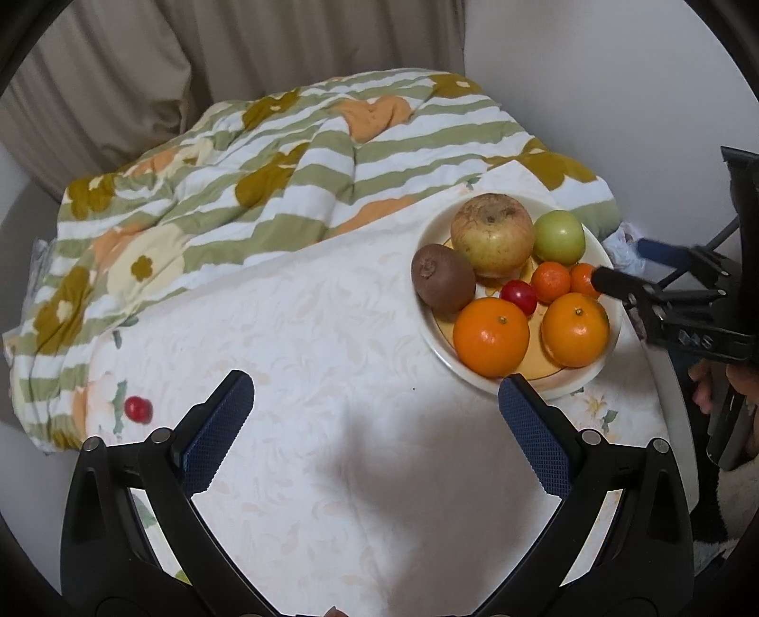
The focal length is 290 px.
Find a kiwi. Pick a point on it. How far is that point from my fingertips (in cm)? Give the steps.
Where the fingertips would meet: at (377, 367), depth ≈ 13.1 cm
Kiwi: at (444, 279), depth ≈ 19.8 cm
Ahead = object depth - fingertip depth = 19.8 - 13.1 = 6.7 cm
Right of the fingertips ≈ 4.6 cm
Down from the fingertips ≈ -4.2 cm
Total distance = √(ahead² + right² + down²) = √(6.7² + 4.6² + (-4.2)²) = 9.1 cm
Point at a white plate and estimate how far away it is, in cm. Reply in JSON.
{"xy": [565, 382], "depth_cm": 17.9}
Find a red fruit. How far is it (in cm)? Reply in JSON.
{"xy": [517, 292], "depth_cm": 21.6}
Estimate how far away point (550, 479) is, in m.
0.062
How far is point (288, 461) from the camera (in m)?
0.200
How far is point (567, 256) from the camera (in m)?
0.219
